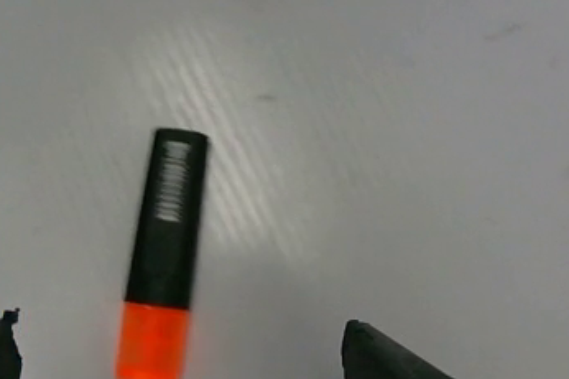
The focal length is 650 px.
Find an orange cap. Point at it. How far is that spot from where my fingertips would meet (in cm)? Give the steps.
Where the fingertips would meet: pixel (178, 335), depth ≈ 14.9 cm
Orange cap: pixel (153, 332), depth ≈ 25.9 cm
Ahead = object depth − fingertip depth = 25.9 − 14.9 = 11.0 cm
Right of the fingertips ≈ -1.4 cm
Down from the fingertips ≈ 1.3 cm
Distance = √(ahead² + right² + down²) = √(11.0² + (-1.4)² + 1.3²) = 11.2 cm
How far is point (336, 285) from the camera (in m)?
0.27
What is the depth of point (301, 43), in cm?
27.2
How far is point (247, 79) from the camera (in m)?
0.27
